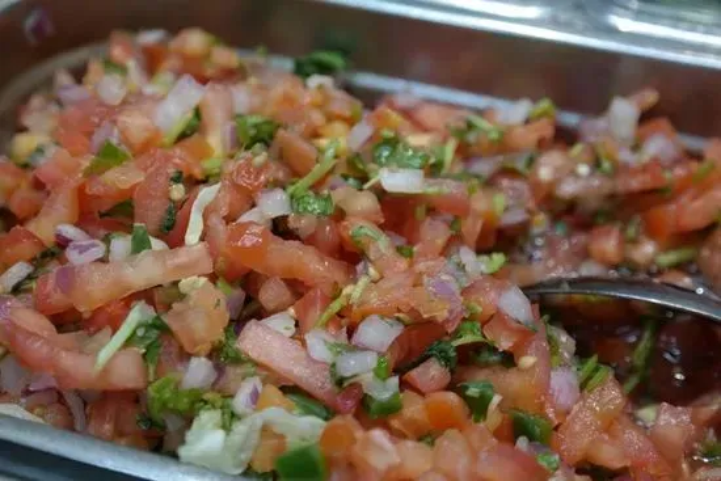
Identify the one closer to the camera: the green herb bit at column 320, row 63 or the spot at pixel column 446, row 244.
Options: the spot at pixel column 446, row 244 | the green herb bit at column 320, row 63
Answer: the spot at pixel column 446, row 244
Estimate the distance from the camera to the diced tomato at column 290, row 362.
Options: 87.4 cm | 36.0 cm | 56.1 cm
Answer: 36.0 cm
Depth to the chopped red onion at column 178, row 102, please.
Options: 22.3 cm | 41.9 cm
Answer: 41.9 cm
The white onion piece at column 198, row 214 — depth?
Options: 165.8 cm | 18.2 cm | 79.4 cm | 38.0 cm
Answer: 38.0 cm
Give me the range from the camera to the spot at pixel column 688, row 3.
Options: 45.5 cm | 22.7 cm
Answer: 45.5 cm
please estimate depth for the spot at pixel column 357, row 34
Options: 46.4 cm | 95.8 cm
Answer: 46.4 cm
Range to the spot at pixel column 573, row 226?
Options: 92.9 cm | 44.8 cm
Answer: 44.8 cm
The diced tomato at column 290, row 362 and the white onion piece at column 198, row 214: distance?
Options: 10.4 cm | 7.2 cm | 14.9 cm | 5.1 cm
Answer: 5.1 cm
